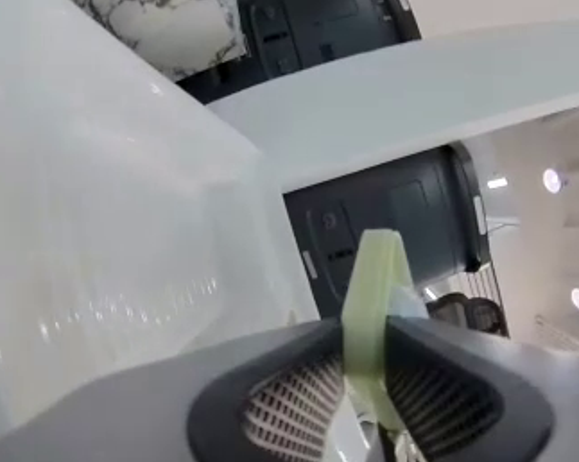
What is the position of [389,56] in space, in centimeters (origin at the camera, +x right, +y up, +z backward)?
(19.3, 35.8, -45.4)

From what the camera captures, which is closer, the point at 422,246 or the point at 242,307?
the point at 242,307

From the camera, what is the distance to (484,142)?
13.730 ft

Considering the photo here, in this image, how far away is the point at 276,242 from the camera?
469mm

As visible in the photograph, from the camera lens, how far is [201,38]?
1.480ft

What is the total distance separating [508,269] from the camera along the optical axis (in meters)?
4.494

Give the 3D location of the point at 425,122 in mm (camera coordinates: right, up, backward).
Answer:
(261, 211, -452)

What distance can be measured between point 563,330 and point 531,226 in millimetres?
2481

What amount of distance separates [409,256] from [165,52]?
84.9 cm

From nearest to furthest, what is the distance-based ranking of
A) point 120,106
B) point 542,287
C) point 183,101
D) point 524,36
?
1. point 120,106
2. point 183,101
3. point 524,36
4. point 542,287

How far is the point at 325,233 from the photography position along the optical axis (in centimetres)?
82.6

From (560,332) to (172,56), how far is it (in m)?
7.375

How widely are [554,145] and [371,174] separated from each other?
20.048ft

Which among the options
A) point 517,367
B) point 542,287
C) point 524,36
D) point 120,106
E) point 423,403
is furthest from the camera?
point 542,287

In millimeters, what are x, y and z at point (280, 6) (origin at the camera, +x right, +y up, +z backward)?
(-72, 799, -791)

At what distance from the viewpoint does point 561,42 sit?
0.340 meters

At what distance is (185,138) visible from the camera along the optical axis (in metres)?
0.286

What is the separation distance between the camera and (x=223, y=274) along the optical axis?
0.402m

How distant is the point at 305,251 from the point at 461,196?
20.53 inches

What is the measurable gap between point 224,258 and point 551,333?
7120 mm

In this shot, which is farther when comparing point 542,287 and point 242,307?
point 542,287

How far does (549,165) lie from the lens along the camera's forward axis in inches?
150.40

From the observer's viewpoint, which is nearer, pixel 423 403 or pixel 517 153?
pixel 423 403
